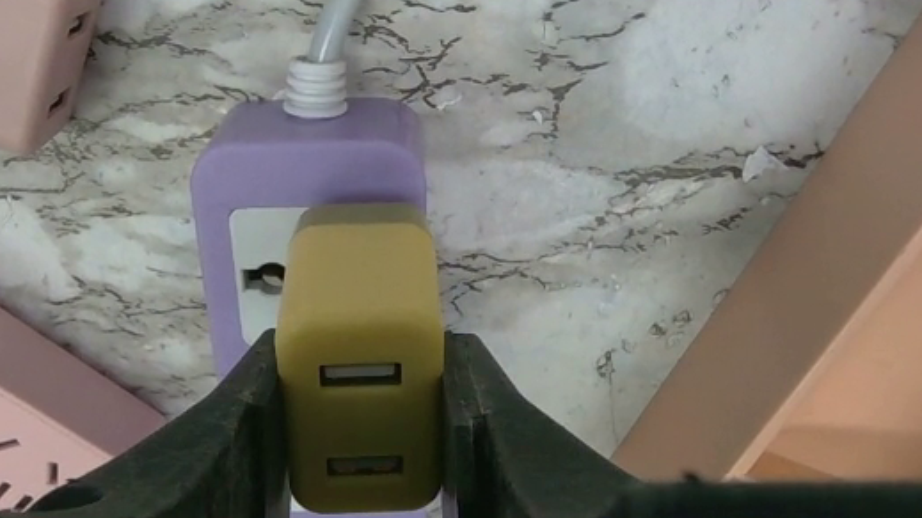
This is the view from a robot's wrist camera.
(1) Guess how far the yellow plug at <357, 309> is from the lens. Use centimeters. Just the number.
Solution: 12.3
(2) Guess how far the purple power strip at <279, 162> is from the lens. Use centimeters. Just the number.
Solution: 15.4
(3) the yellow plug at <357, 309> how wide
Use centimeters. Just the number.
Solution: 2.6
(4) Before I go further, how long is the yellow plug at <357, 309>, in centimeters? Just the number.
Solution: 5.6
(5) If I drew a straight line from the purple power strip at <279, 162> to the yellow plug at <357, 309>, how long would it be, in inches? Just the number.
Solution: 1.8
